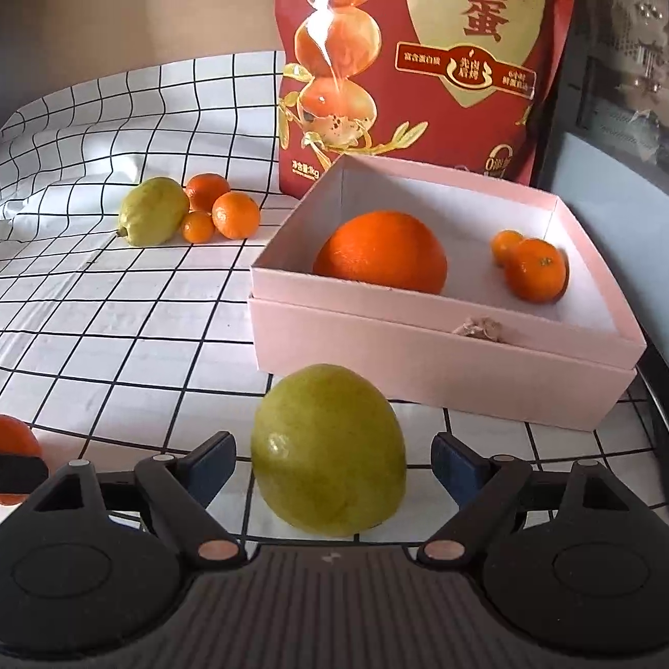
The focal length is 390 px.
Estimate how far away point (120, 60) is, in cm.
32.4
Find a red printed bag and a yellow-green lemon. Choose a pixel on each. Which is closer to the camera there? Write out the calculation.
Red printed bag: at (410, 88), depth ≈ 25.9 cm
Yellow-green lemon: at (328, 451), depth ≈ 10.5 cm
Compare the depths: 10.5 < 25.9
Closer: yellow-green lemon
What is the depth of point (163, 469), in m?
0.08
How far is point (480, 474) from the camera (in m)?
0.09
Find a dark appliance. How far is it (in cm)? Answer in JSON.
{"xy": [636, 180], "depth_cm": 18.8}
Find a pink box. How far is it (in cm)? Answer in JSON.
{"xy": [430, 355], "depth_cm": 17.5}
